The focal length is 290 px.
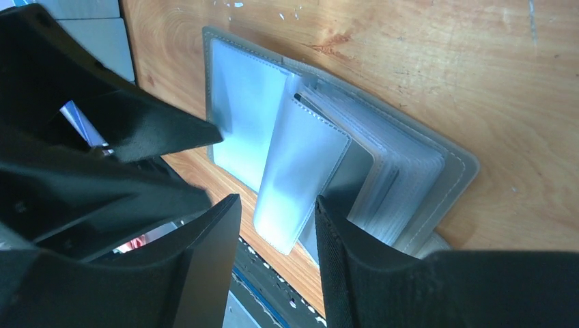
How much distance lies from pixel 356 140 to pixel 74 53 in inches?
6.39

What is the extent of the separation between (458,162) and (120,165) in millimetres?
146

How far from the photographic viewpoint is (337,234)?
91 mm

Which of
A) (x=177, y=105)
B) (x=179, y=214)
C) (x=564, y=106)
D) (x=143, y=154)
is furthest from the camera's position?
(x=177, y=105)

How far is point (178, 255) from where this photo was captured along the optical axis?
0.073m

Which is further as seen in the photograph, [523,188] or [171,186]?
[171,186]

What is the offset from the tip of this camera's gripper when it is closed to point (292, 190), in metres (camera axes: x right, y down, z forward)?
(0.009, -0.005, 0.006)

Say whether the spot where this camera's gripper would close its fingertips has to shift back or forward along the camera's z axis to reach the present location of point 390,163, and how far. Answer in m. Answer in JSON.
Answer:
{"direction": "back", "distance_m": 0.038}

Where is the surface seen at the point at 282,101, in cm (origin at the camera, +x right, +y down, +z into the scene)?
(-0.2, -3.0, 14.6)

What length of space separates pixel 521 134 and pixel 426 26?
4.9cm

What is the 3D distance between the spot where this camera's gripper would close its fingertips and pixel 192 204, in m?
0.043

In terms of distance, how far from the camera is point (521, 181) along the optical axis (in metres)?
0.100

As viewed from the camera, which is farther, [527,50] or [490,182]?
[490,182]

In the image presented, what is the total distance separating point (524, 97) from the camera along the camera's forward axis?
0.091 m

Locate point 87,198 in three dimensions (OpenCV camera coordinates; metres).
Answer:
(-0.093, 0.017, 0.136)

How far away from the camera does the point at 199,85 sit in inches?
9.81

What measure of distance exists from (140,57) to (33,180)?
24.6cm

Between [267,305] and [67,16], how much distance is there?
1.157ft

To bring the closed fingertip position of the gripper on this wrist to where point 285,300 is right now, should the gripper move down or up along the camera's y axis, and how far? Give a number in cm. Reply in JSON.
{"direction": "down", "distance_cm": 11.2}

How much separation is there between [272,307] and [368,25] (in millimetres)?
283

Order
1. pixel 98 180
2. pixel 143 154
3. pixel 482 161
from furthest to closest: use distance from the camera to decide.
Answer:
1. pixel 143 154
2. pixel 98 180
3. pixel 482 161

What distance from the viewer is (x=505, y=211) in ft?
0.351

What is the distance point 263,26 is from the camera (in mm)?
166

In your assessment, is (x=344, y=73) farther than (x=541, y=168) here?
Yes

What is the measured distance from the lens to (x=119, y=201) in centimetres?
14.0

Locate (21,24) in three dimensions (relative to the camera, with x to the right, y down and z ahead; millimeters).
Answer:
(-134, -70, 147)

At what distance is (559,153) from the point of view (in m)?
0.090
